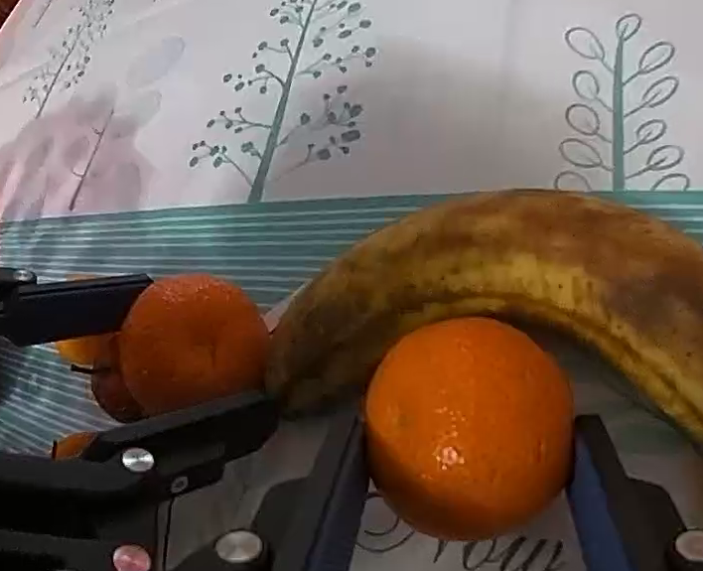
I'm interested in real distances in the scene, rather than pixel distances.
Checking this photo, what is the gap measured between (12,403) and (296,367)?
7.34 inches

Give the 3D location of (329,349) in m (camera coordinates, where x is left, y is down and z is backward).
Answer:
(0.006, 0.016, -0.155)

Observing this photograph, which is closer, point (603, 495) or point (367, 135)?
point (603, 495)

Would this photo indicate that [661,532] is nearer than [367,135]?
Yes

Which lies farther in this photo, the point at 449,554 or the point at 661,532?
the point at 449,554

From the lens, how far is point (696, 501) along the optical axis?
0.118 meters

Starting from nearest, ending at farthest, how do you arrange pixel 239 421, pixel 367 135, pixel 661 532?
pixel 661 532
pixel 239 421
pixel 367 135

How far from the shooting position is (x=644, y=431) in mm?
131

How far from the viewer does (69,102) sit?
343 millimetres

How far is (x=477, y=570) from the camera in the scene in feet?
0.453

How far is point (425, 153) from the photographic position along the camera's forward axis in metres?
0.193

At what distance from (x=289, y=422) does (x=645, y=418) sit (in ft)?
0.334

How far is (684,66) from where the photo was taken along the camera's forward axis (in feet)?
0.524

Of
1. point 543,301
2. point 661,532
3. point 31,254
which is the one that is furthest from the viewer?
point 31,254

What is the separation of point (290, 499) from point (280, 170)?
15.0cm

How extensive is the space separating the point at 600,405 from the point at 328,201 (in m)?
0.112

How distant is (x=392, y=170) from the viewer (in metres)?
0.197

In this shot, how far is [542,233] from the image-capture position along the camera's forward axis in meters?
0.130

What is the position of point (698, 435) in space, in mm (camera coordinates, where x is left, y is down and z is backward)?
(-71, 32, -109)

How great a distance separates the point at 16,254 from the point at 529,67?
281 millimetres

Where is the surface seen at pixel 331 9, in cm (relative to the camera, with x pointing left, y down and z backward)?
(1.3, -12.1, -24.9)

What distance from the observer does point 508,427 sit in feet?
0.334

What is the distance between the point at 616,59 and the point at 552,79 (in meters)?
0.022
